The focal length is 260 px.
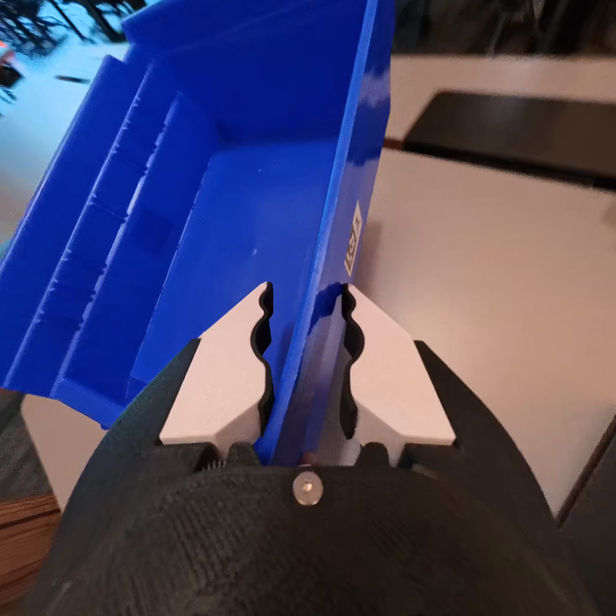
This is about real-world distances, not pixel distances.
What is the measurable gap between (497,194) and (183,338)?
344mm

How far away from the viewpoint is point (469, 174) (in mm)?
292

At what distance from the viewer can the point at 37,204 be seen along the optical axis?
0.173 meters

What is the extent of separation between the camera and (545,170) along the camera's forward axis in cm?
27.1

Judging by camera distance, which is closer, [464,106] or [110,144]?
[110,144]

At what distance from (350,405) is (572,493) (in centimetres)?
22.2

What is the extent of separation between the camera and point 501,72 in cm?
33.0

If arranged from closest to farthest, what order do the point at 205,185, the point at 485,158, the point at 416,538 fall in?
1. the point at 416,538
2. the point at 205,185
3. the point at 485,158

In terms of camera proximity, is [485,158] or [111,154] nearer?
[111,154]

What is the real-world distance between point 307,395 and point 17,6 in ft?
22.137

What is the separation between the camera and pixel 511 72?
1.065 feet

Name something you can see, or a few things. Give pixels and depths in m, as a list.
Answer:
- black panel (519,133): 0.289 m

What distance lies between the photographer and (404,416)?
0.218 feet

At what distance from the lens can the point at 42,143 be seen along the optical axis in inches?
27.93

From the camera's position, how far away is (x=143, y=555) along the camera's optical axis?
4.1cm

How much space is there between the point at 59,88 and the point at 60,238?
115.1 centimetres

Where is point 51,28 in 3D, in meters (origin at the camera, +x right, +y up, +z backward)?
(-3.751, 4.088, -3.774)

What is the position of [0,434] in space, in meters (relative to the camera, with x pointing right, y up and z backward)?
(-1.711, -0.706, -1.438)
